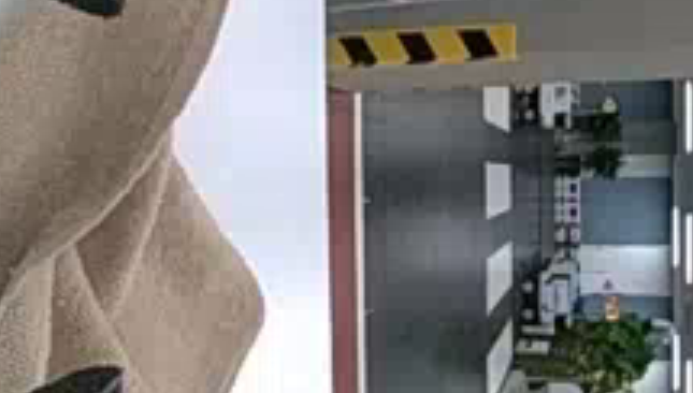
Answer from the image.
how far is the surface at 320,268 from the surface at 614,359 in real life
Roughly is fine. Use a full sentence.
The estimated distance from the surface at 320,268 to the surface at 614,359 is 7.5 m.
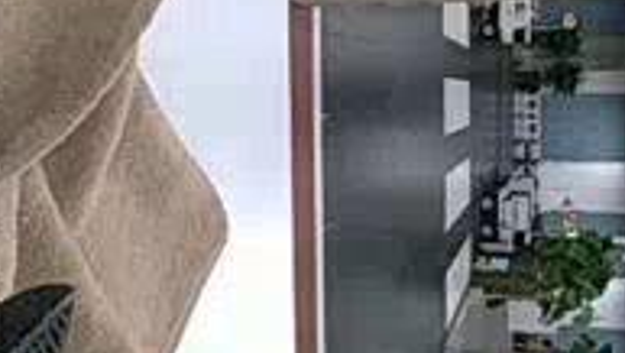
how far is the surface at 500,293 from the surface at 82,92 in real life
Roughly is fine. Use a full sentence.
The estimated distance from the surface at 500,293 to the surface at 82,92 is 8.0 m.
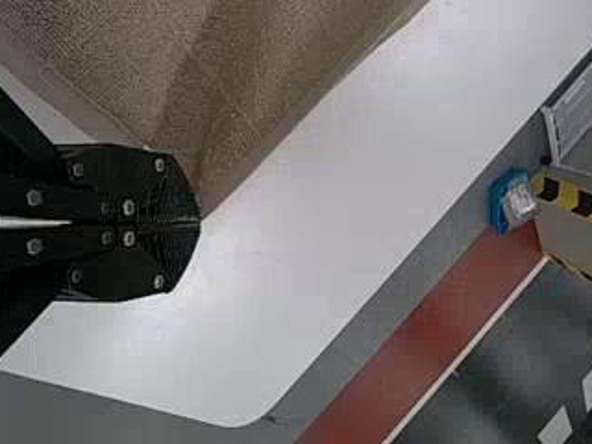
how far is the surface at 356,235 from the towel near 213,84 in real life
Roughly is fine. Use a full sentence.
The estimated distance from the surface at 356,235 to the towel near 213,84 is 0.2 m.
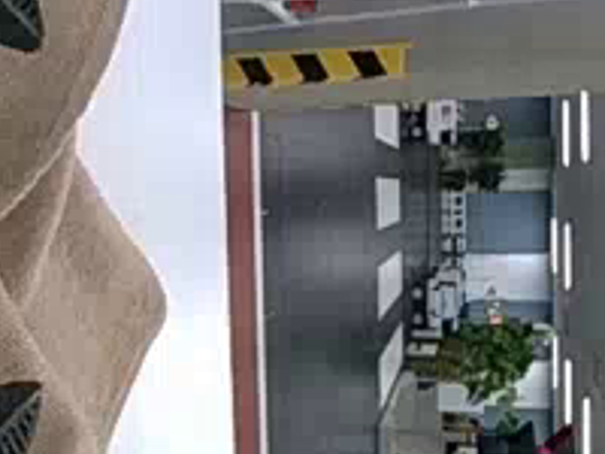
how far is the surface at 352,289 from the surface at 497,367 in real life
Roughly is fine. Use a full sentence.
The estimated distance from the surface at 352,289 to the surface at 497,367 is 3.3 m.
